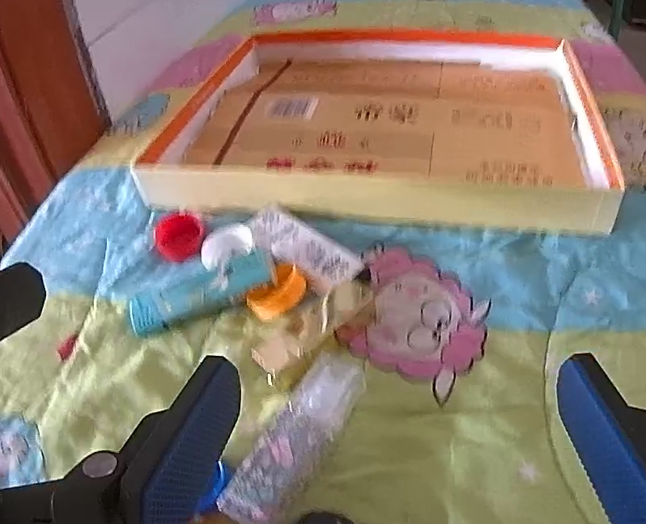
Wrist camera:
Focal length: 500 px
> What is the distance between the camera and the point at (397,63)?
0.423 m
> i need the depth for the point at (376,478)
0.182 m
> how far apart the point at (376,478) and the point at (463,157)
0.214 m
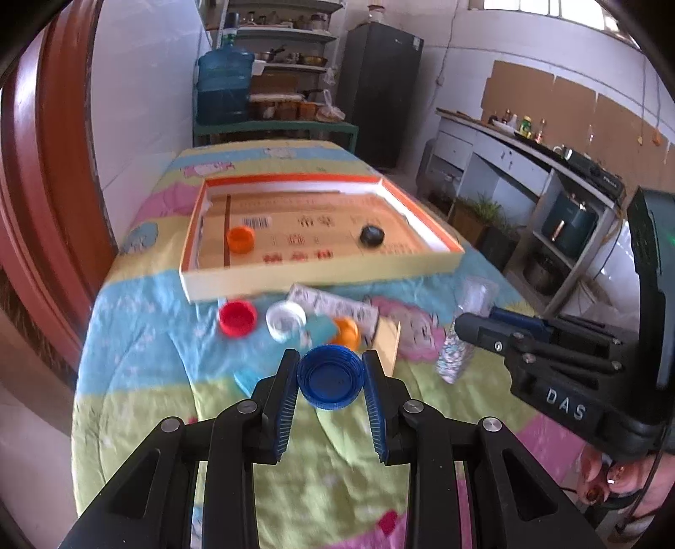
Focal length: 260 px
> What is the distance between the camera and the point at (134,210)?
0.307 m
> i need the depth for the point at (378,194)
0.431 m
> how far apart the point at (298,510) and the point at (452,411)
0.127 m
